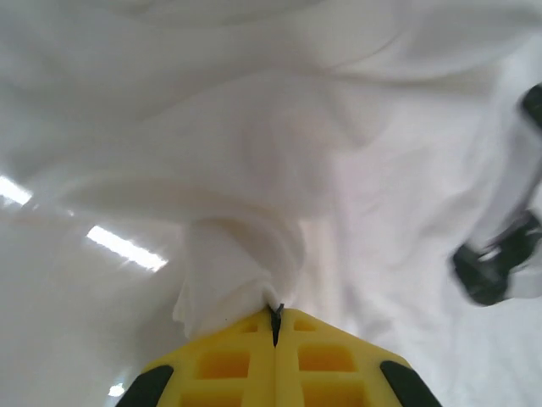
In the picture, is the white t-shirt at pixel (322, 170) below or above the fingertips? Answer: above
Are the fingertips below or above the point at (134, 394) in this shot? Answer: above
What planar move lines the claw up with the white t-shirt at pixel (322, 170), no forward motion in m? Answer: 0.020 to the right / 0.023 up
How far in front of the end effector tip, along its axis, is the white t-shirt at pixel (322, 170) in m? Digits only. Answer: 0.065
